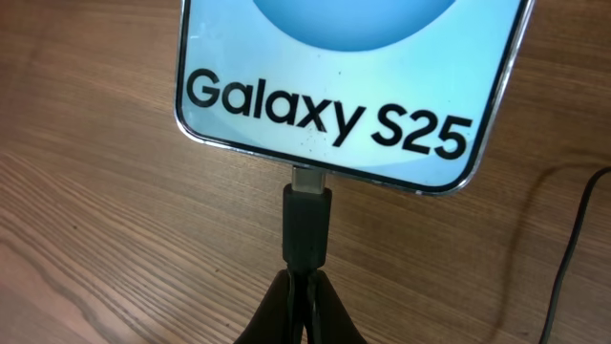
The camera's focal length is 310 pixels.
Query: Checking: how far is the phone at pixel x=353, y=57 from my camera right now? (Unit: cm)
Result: 6.7 cm
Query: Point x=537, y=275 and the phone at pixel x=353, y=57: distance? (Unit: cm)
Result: 27.5 cm
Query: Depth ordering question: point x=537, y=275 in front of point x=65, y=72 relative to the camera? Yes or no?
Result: Yes
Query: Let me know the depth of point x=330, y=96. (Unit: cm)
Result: 6.9 cm
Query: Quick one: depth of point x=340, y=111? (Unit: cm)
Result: 6.9 cm
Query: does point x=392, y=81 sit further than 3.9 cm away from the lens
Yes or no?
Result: Yes
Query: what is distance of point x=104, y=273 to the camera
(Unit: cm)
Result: 34.8 cm
